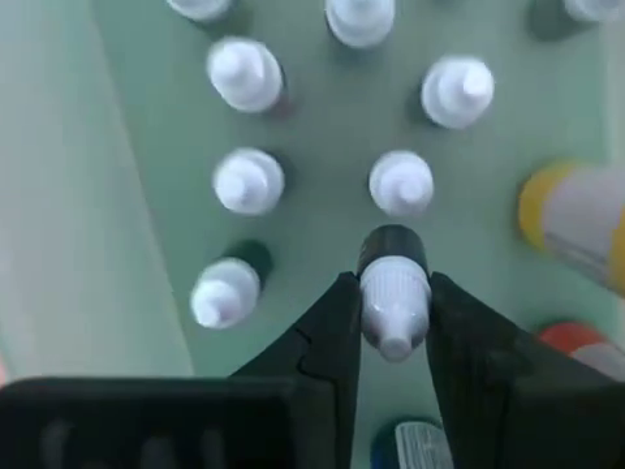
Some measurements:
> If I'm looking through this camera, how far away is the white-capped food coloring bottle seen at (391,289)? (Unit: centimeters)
about 9.4 cm
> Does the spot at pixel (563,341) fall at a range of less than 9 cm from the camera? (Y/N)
N
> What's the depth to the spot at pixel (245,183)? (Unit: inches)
about 4.9 in
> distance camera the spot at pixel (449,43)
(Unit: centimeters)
about 15.1 cm
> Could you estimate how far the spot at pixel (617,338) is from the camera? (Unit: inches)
about 6.6 in
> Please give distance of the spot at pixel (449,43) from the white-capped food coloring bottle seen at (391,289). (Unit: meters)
about 0.106 m
